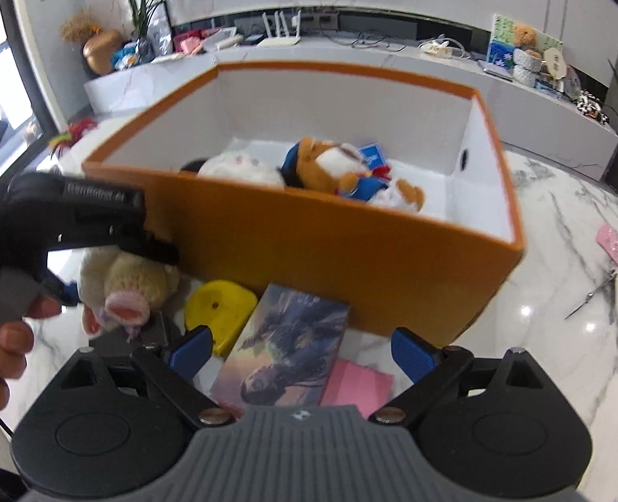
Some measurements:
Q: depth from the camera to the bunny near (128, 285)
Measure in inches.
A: 6.9 inches
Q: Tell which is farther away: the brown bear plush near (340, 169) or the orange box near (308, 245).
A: the brown bear plush
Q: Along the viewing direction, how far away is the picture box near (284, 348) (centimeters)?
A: 16.2 centimeters
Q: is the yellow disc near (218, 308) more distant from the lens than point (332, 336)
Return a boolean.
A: true
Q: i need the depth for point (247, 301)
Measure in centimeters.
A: 21.1 centimeters
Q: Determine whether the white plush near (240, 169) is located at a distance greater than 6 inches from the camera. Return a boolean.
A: true
